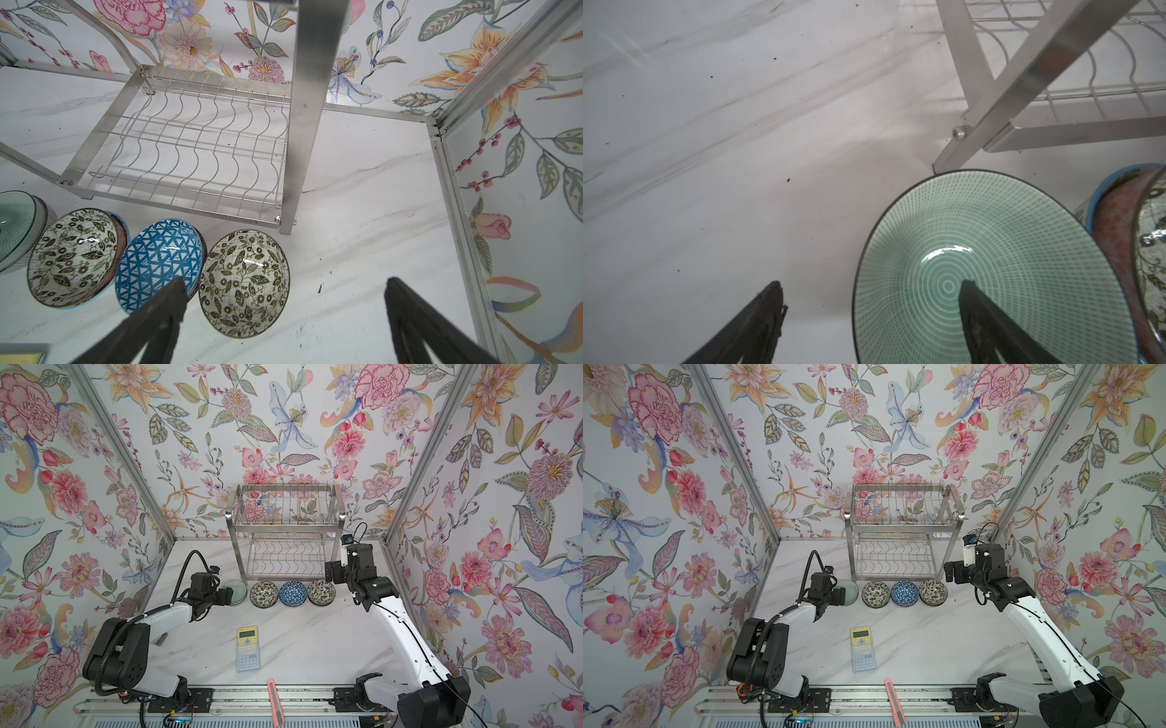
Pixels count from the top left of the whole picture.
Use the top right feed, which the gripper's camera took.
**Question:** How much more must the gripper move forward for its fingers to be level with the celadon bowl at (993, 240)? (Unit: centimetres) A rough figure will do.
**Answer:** 4cm

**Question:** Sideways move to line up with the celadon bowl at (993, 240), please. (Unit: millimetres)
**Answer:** 81mm to the right

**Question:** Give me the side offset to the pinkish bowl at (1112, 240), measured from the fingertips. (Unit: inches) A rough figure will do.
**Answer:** 5in to the right

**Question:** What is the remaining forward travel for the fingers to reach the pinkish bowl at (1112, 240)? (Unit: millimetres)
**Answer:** 17mm

